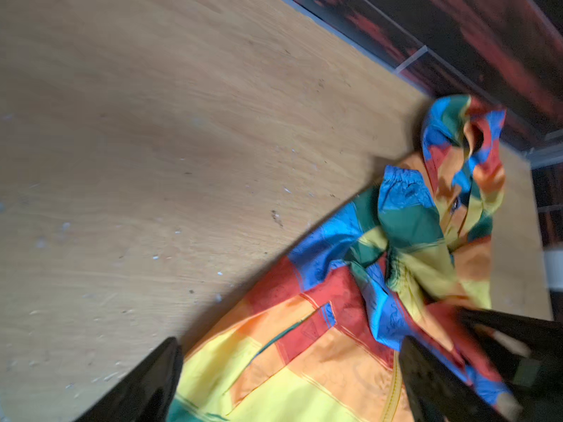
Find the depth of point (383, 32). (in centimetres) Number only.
35.9

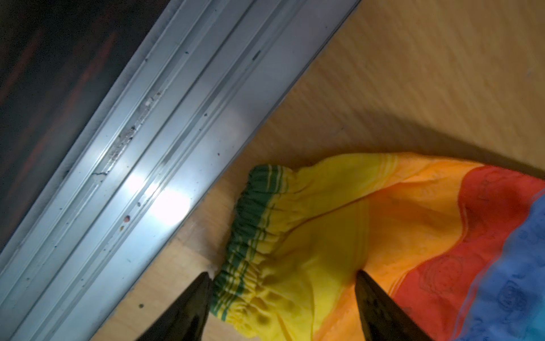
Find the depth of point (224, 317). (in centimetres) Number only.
8.3

